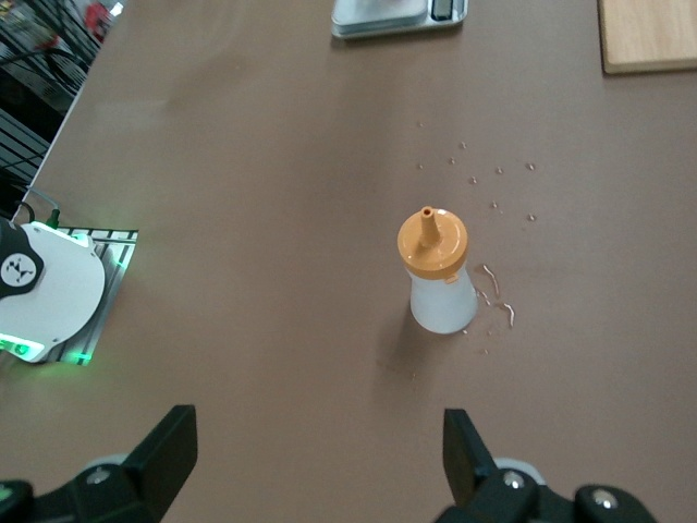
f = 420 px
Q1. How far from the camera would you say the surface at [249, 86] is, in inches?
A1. 26.7 inches

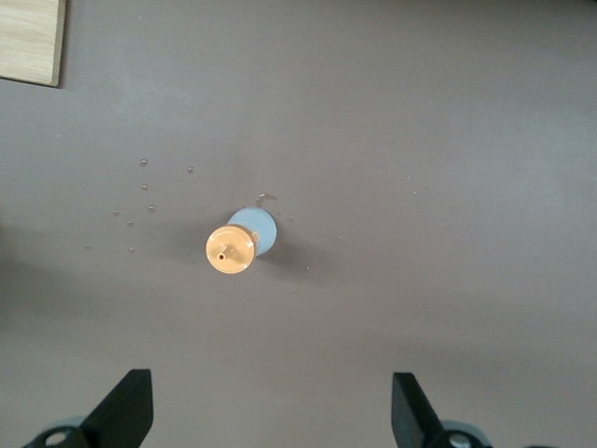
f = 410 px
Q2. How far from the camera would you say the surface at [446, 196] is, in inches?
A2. 23.1 inches

